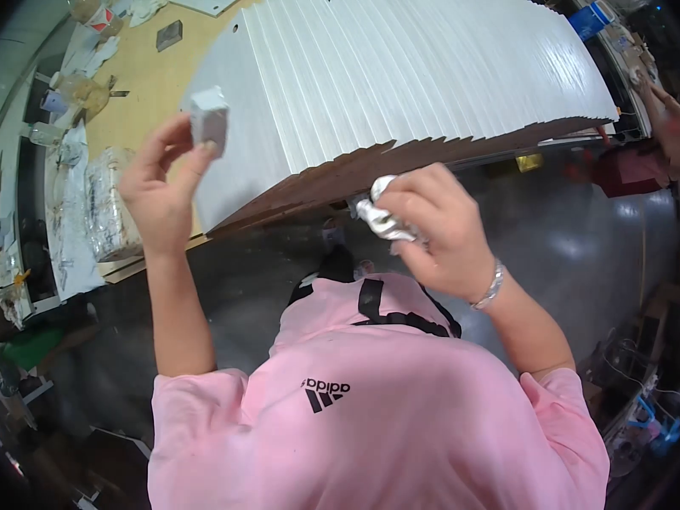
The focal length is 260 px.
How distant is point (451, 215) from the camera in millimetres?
189

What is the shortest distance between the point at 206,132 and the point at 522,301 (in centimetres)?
32.9

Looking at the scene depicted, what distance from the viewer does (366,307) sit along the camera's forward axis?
0.356m

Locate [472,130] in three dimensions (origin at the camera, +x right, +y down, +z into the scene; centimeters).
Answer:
(15.5, -14.4, 25.2)

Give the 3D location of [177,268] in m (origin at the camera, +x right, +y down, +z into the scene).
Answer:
(-0.151, 0.014, 0.209)

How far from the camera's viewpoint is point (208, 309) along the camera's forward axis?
56.43 inches

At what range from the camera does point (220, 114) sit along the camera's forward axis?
0.157 metres

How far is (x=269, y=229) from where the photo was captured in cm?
129.8

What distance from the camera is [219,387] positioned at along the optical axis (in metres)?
0.248

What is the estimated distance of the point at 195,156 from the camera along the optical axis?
170 mm

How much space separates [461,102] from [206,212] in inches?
16.21

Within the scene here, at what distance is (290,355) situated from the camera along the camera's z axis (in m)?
0.243

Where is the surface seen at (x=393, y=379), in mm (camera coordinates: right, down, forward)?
(45, 106, 202)

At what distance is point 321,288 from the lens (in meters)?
0.466

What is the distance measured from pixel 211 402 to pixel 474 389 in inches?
10.21
